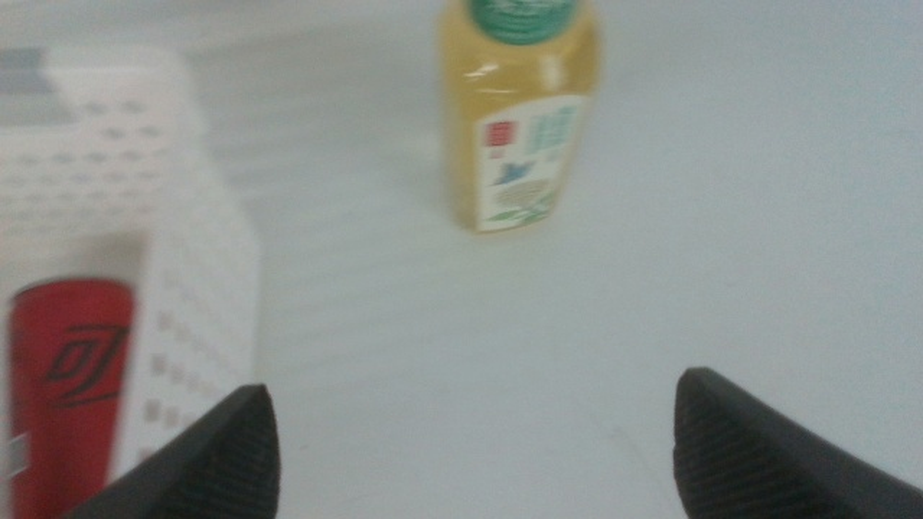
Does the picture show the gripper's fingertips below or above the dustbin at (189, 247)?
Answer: below
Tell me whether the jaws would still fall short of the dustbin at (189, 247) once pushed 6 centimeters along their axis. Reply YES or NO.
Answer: YES
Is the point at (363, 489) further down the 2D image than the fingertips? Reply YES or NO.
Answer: YES
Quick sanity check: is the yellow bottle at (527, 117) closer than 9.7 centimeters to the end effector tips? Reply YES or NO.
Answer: NO
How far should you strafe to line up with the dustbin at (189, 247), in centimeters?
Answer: 10.9 to the left
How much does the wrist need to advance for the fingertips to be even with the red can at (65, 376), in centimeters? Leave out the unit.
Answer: 13.9
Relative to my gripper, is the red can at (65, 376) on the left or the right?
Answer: left
